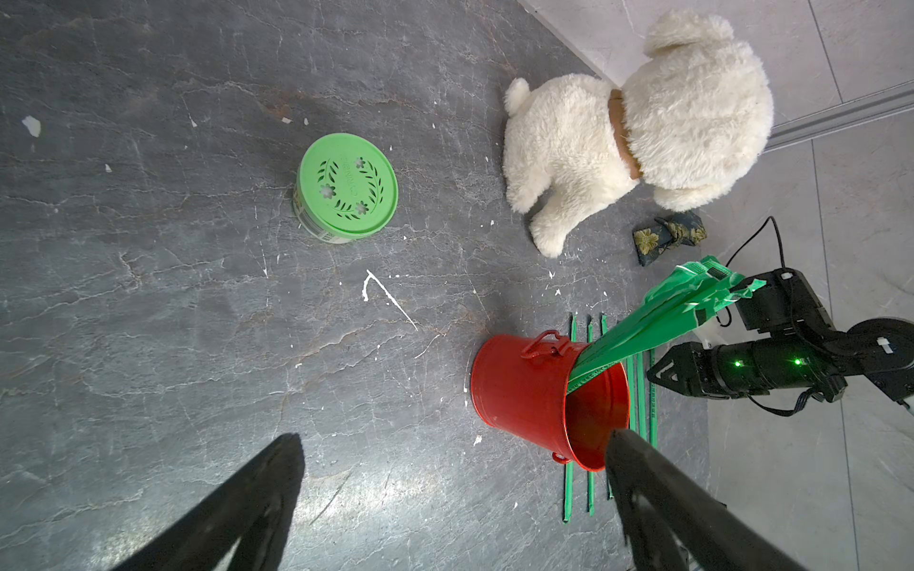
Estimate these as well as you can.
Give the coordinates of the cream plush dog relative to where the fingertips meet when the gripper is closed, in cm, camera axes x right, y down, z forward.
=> (19.0, -15.9, 17.1)
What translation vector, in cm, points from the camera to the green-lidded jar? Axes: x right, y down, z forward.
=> (-7.5, -4.7, 21.7)
